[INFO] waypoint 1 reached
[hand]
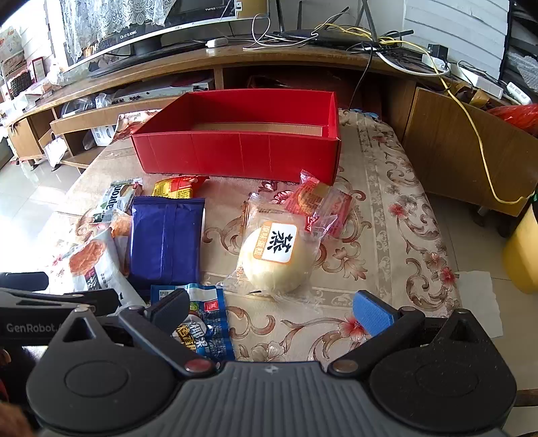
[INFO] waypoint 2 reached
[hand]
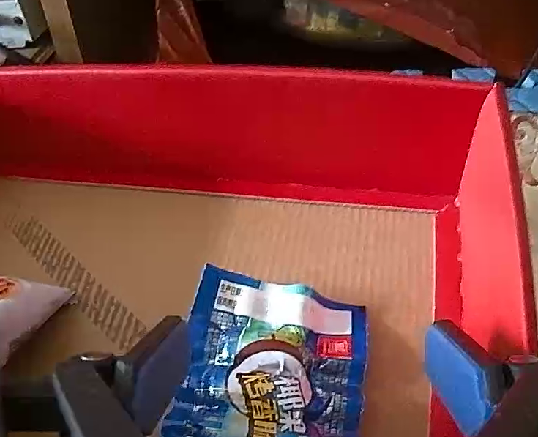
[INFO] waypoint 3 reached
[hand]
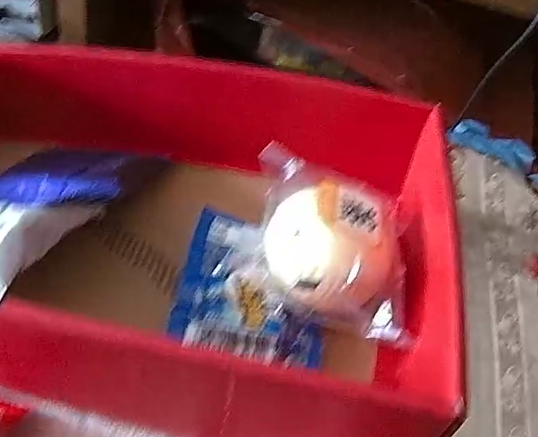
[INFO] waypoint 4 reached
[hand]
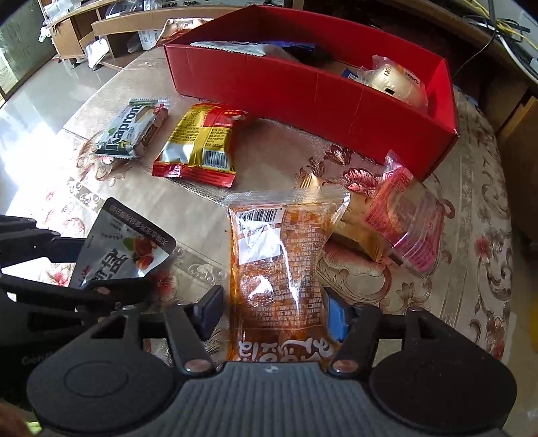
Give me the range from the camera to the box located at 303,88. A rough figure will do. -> 18 cm
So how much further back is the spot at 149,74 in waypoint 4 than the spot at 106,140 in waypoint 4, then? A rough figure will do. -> 7 cm
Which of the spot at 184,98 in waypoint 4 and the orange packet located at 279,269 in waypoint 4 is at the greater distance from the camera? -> the spot at 184,98 in waypoint 4
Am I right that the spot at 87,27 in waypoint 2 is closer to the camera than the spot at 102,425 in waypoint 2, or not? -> no
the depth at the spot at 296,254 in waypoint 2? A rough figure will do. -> 24 cm
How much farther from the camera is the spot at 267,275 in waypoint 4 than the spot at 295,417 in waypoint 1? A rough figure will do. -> 9 cm
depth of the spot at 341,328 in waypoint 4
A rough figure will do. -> 9 cm
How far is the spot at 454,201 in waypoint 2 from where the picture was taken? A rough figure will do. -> 24 cm
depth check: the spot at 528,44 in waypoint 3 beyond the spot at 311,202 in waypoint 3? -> yes
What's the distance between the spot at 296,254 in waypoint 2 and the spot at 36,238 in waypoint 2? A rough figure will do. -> 13 cm
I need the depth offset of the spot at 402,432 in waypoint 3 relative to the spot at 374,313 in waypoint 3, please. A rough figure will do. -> -6 cm
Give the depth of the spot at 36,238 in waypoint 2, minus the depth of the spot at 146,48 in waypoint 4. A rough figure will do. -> -32 cm
